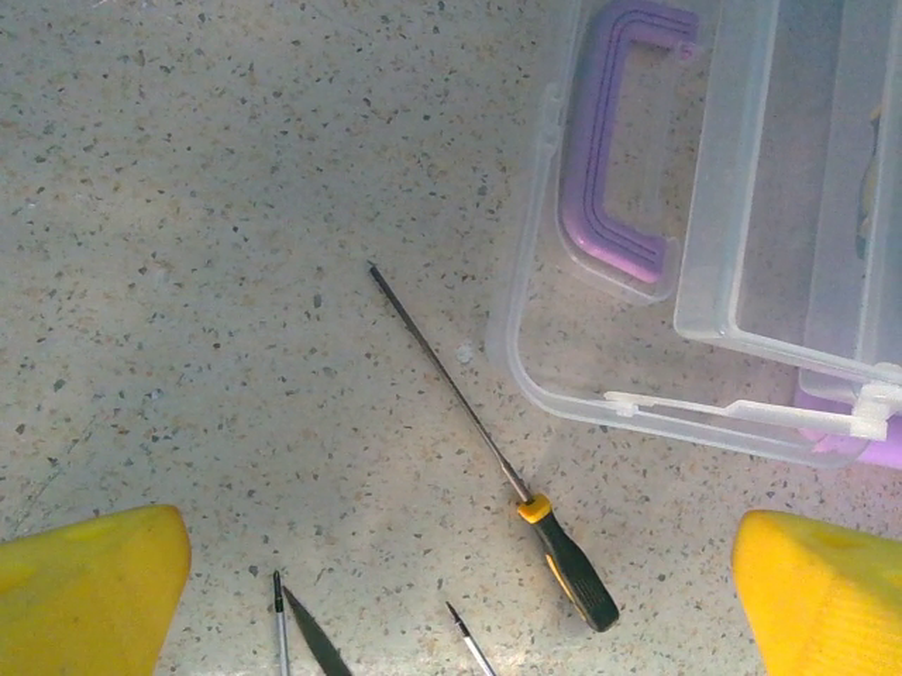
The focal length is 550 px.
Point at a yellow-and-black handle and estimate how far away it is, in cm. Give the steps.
Position in the image: (571, 566)
Edges: (528, 502), (610, 625)
Size in pixels = √((610 - 528)² + (625 - 502)²) = 148 px
True size ≈ 6.0 cm
Depth = focal length · true size / size in pixels = 550 · 6.0 / 148 = 22.3 cm
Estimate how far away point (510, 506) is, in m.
0.232
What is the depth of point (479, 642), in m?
0.225
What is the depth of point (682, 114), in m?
0.266
